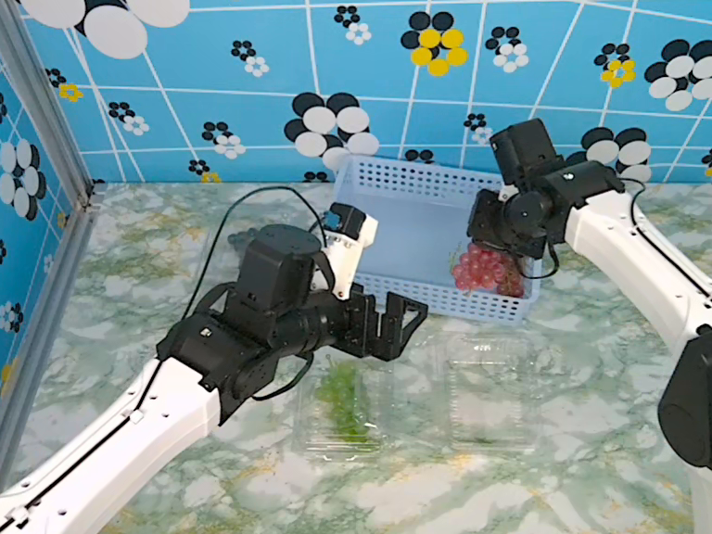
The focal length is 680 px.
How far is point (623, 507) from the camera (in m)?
0.87
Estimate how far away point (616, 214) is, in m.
0.65
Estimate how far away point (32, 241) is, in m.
1.15
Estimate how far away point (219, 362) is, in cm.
54.6
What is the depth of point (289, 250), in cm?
58.3
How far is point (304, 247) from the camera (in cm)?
59.7
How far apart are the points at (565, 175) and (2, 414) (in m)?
0.87
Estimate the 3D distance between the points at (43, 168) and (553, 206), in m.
0.87
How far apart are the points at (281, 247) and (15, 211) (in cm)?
67.3
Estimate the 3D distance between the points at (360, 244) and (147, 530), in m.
0.47
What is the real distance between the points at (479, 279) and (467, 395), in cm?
17.5
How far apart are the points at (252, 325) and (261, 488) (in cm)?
39.1
